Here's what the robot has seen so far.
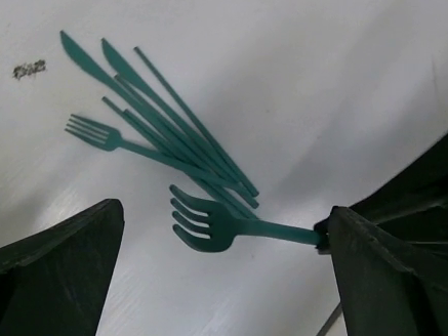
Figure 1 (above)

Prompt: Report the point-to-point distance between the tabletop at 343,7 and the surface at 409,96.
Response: about 13.1 centimeters

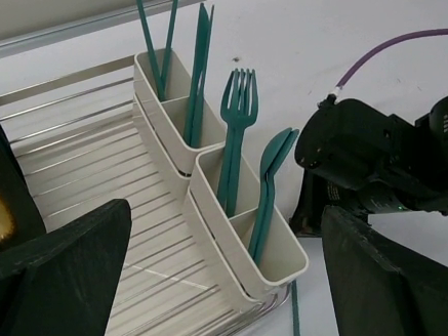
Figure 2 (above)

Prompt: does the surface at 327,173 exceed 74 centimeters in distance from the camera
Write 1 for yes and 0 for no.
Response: 0

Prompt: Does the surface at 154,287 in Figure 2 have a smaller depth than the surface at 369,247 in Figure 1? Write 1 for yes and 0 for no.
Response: 0

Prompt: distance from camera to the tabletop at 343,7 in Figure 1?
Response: about 45.6 centimeters

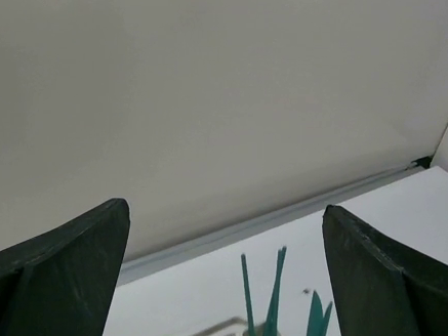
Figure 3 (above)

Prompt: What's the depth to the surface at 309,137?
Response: about 73.7 centimeters

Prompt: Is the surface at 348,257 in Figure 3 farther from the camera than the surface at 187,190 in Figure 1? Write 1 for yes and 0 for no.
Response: 0

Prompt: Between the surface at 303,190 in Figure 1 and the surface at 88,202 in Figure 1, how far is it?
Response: about 21.7 centimeters

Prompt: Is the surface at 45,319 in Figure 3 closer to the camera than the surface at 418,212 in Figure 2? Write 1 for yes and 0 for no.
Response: 1

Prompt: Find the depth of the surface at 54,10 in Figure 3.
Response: about 41.5 centimeters

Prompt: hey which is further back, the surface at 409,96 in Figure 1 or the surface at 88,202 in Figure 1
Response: the surface at 409,96 in Figure 1

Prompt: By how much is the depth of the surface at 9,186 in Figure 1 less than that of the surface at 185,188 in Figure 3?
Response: 30.9 centimeters

